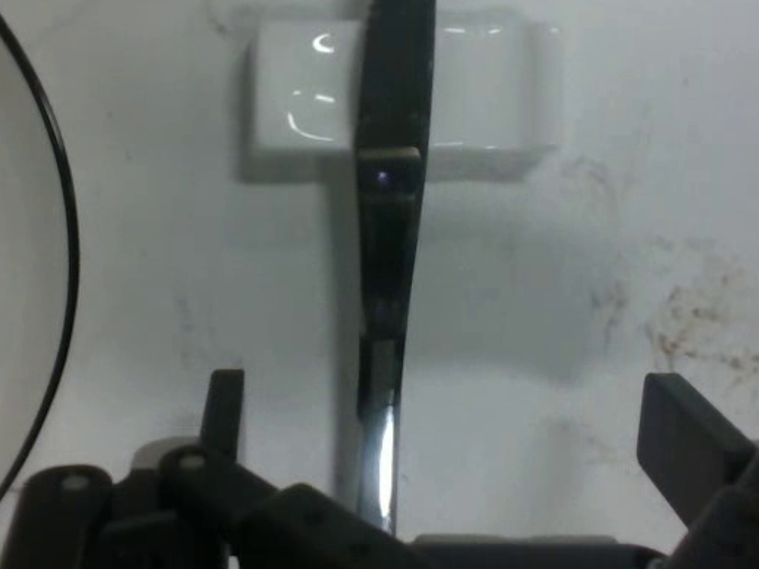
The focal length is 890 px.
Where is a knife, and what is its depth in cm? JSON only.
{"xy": [392, 136], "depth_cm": 19.7}
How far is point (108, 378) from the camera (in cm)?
21.3
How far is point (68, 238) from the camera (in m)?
0.201
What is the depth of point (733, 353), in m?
0.214
